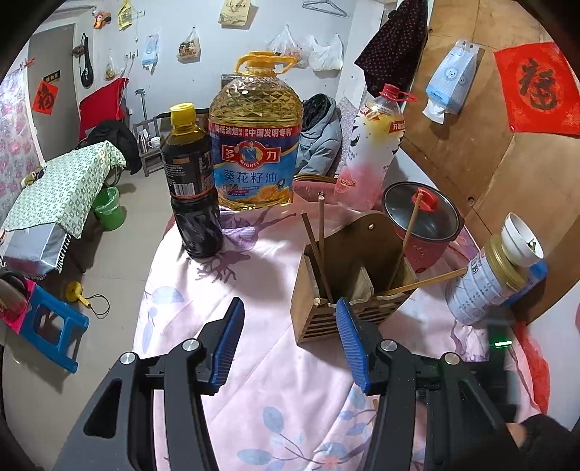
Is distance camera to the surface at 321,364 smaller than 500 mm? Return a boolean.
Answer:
True
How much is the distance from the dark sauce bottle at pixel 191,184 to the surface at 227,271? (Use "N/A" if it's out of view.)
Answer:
In the real scene, the dark sauce bottle at pixel 191,184 and the surface at 227,271 are separated by 169 mm, point to point.
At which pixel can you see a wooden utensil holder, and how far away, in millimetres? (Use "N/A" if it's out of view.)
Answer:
347,275, 284 mm
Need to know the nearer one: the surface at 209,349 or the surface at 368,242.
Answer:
Between the surface at 209,349 and the surface at 368,242, the one that comes first in depth is the surface at 209,349.
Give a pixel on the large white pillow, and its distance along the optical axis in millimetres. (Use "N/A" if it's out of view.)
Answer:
N/A
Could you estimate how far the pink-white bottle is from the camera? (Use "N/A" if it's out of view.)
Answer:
The pink-white bottle lies at roughly 374 mm from the camera.
